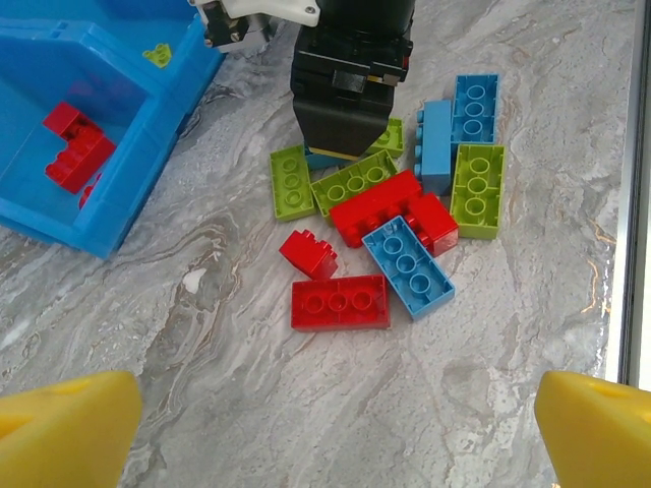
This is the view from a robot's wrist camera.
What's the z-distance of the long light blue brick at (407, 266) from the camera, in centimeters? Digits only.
27.1
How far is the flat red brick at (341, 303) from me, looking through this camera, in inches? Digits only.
10.5
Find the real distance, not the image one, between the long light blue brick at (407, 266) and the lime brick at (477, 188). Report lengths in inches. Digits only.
2.9
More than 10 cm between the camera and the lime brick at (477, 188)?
yes
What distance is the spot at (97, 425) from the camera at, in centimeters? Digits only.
7.9
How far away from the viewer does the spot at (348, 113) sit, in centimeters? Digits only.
24.1
